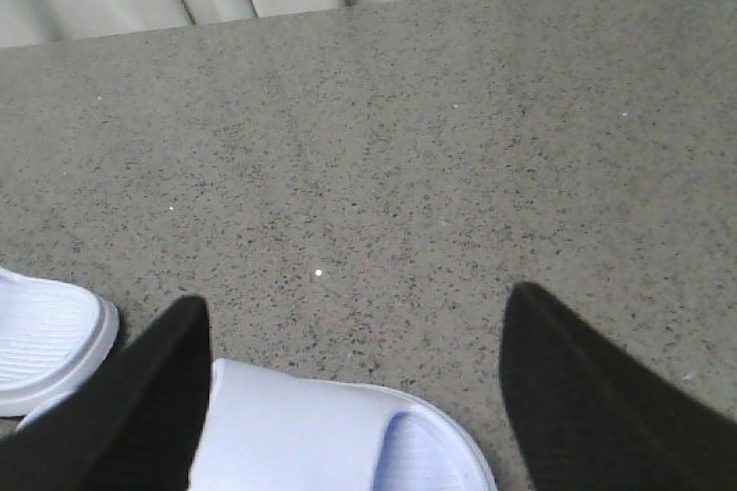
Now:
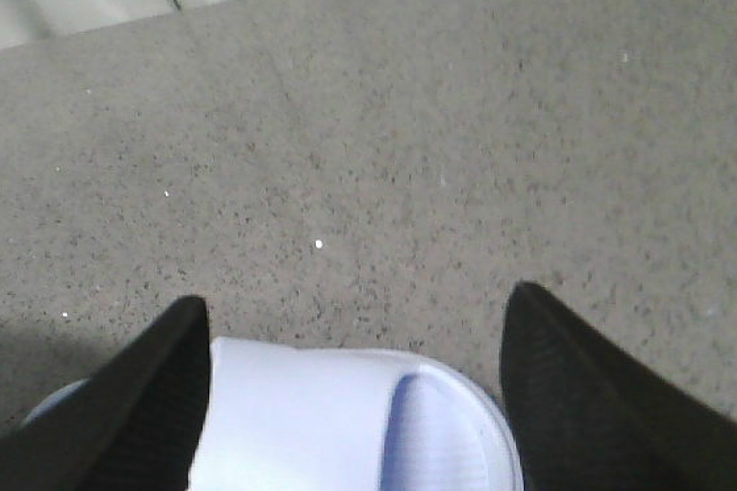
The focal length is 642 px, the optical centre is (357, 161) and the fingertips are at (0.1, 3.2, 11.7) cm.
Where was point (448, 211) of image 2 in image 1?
[446, 251]
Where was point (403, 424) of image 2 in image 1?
[393, 461]
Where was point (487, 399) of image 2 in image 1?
[472, 443]
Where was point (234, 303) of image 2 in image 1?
[232, 324]
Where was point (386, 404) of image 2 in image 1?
[377, 440]
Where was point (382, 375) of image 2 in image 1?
[375, 411]
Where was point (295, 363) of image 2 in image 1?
[291, 391]
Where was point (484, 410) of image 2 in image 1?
[470, 453]
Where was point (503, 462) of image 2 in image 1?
out of view
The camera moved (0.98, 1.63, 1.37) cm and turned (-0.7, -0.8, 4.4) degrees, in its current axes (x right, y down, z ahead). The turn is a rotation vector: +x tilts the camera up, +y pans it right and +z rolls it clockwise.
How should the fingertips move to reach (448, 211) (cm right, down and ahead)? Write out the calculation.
Same point in image 1: (446, 251)
Lens distortion: small
Without the rotation = (446, 251) rotated by (0.7, 0.8, -4.4) degrees = (461, 236)
Disparity in y = 236 - 211 = 25 px
Pixels from centre = 236 - 161 = 75 px
Depth = (focal length × move down - pixels from centre × move ahead) / disparity = (642 × 1.63 - 75 × 1.37) / 25 = (1046.46 - 102.75) / 25 = 943.71 / 25 = 37.7 cm
Right of the camera = (x - centre x) × depth / focal length = (448 - 357) × 37.7 / 642 = 5.3 cm
Down from the camera = (y - centre y) × depth / focal length = (211 - 161) × 37.7 / 642 = 2.9 cm
From the fingertips = (right, down, depth) - fingertips = (5.3, 2.9, 37.7) - (0.1, 3.2, 11.7) = (5.2, -0.3, 26.0) cm
Would closing now pinch that exact spot? no
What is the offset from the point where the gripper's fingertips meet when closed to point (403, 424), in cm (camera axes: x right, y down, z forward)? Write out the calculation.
Same point in image 1: (393, 461)
Lens distortion: small
Without the rotation = (393, 461) rotated by (0.7, 0.8, -4.4) degrees = (424, 448)
Disparity in y = 448 - 424 = 24 px
Pixels from centre = 448 - 161 = 287 px
Depth = (focal length × move down - pixels from centre × move ahead) / disparity = (642 × 1.63 - 287 × 1.37) / 24 = (1046.46 - 393.19) / 24 = 653.27 / 24 = 27.2 cm
Right of the camera = (x - centre x) × depth / focal length = (403 - 357) × 27.2 / 642 = 1.9 cm
Down from the camera = (y - centre y) × depth / focal length = (424 - 161) × 27.2 / 642 = 11.1 cm
From the fingertips = (right, down, depth) - fingertips = (1.9, 11.1, 27.2) - (0.1, 3.2, 11.7) = (1.8, 7.9, 15.5) cm
Would closing now pinch that exact spot? no
